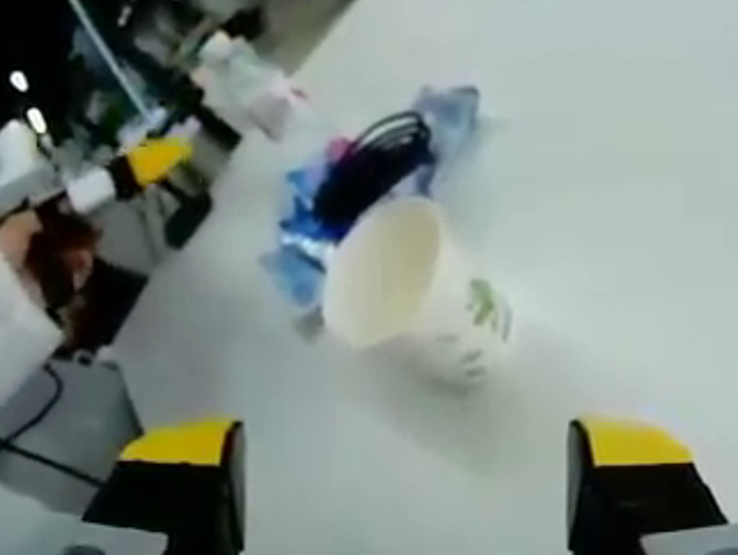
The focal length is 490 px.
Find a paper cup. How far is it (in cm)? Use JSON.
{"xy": [374, 290], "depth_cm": 21.6}
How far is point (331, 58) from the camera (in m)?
0.760
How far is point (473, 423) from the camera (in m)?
0.215
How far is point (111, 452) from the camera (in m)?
0.398
